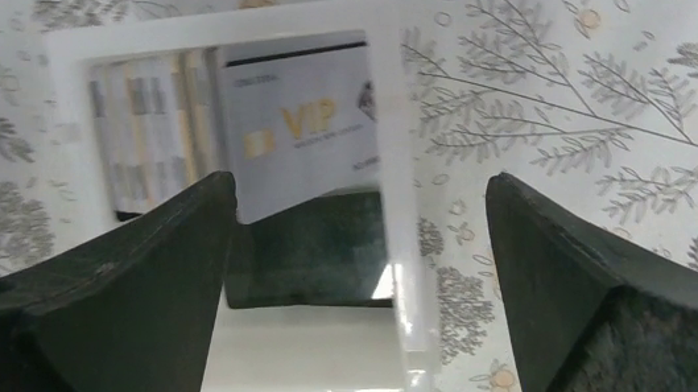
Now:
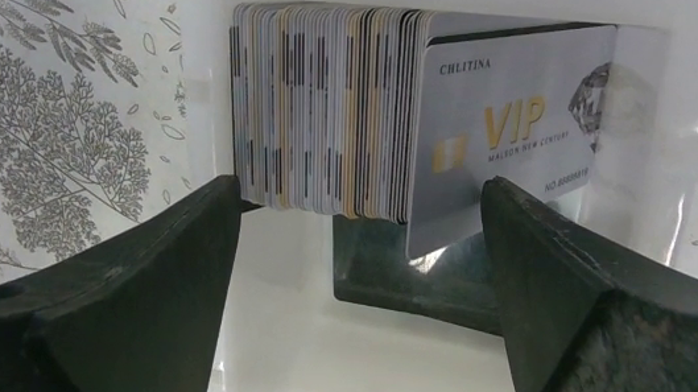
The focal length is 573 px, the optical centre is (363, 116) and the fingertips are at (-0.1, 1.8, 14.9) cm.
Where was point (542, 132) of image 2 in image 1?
[338, 125]
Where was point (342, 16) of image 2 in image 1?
[165, 59]
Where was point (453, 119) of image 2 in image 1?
[255, 118]
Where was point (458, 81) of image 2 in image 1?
[253, 91]
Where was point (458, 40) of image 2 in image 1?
[247, 62]
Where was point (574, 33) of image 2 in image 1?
[347, 52]
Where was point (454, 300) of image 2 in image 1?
[323, 284]
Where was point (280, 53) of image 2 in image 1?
[127, 94]
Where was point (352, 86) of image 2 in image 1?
[182, 107]
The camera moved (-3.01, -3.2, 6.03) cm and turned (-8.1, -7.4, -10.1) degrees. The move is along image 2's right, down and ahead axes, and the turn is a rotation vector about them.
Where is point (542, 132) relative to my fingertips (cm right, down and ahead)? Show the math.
In image 1: (338, 125)
Lens distortion: small
Without the rotation = (338, 125) rotated by (8.1, 7.4, 10.1) degrees = (418, 46)
Shift in x = 418 - 542 = -124 px
Pixels from centre = 418 - 363 = 55 px
Depth = (focal length * move right - pixels from centre * move ahead) / shift = (573 * (-3.01) - 55 * 6.03) / (-124) = (-1724.73 - 331.65) / (-124) = -2056.38 / (-124) = 16.6 cm
Right of the camera = (x - centre x) * depth / focal length = (542 - 363) * 16.6 / 573 = 5.2 cm
Down from the camera = (y - centre y) * depth / focal length = (132 - 116) * 16.6 / 573 = 0.5 cm
From the fingertips = (right, down, depth) - fingertips = (5.2, 0.5, 16.6) - (-0.1, 1.8, 14.9) = (5.3, -1.3, 1.7) cm
If I closed now, would that point be between the fingertips? no
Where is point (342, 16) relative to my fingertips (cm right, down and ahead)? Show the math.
In image 1: (165, 59)
Lens distortion: small
Without the rotation = (165, 59) rotated by (8.1, 7.4, 10.1) degrees = (260, -48)
Shift in x = 260 - 342 = -82 px
Pixels from centre = 260 - 363 = -103 px
Depth = (focal length * move right - pixels from centre * move ahead) / shift = (573 * (-3.01) - (-103) * 6.03) / (-82) = (-1724.73 - (-621.09)) / (-82) = -1103.64 / (-82) = 13.5 cm
Right of the camera = (x - centre x) * depth / focal length = (342 - 363) * 13.5 / 573 = -0.5 cm
Down from the camera = (y - centre y) * depth / focal length = (16 - 116) * 13.5 / 573 = -2.4 cm
From the fingertips = (right, down, depth) - fingertips = (-0.5, -2.4, 13.5) - (-0.1, 1.8, 14.9) = (-0.4, -4.2, -1.4) cm
If I closed now, would that point be between the fingertips? no
